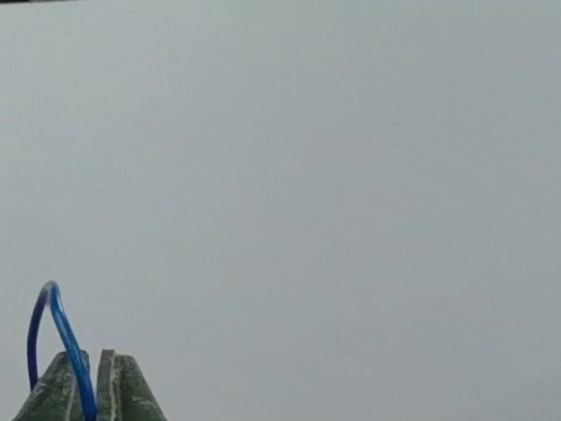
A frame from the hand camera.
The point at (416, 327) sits 0.570m from the camera.
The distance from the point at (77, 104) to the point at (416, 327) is 0.300m.
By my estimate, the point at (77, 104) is 0.627m from the camera.
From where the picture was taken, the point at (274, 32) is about 0.614m away.
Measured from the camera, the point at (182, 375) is 0.581m away.
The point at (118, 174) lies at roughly 0.613m from the camera.
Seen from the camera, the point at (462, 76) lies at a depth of 0.591m.
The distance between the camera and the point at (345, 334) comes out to 0.574m.
